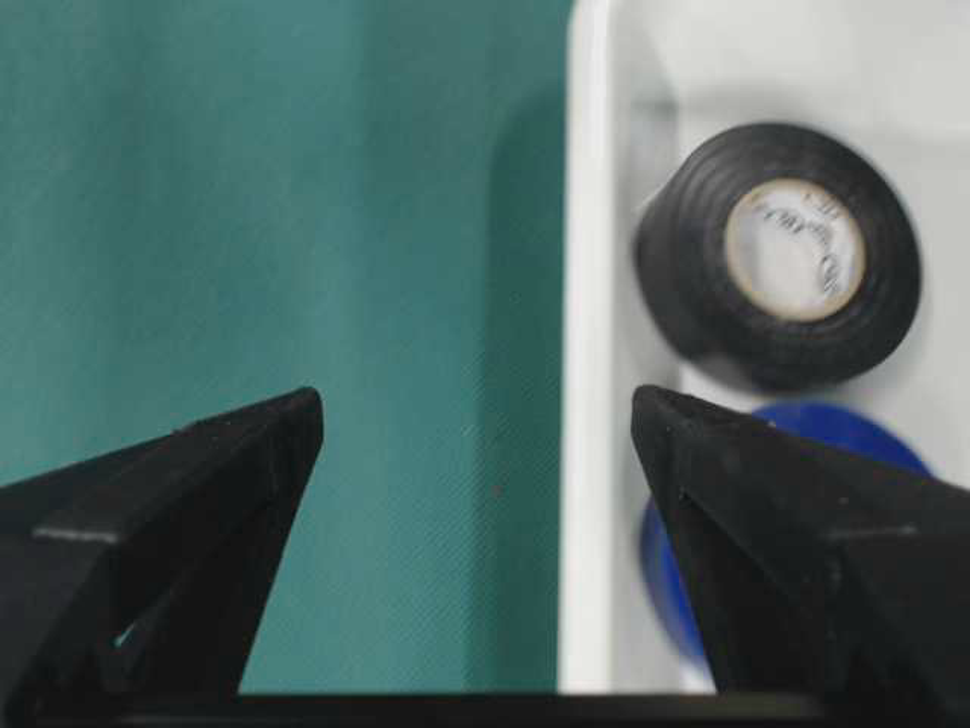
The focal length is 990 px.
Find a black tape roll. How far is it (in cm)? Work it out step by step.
Pixel: (779, 258)
Edge pixels: (647, 206), (916, 305)
Size in pixels = sqrt((916 - 647)^2 + (305 - 206)^2) = 287 px
Actual size: about 7.2 cm
Distance = focal length * actual size / size in pixels = 990 * 7.2 / 287 = 24.8 cm
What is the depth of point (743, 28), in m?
0.254
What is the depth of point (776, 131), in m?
0.255
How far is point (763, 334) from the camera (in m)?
0.240
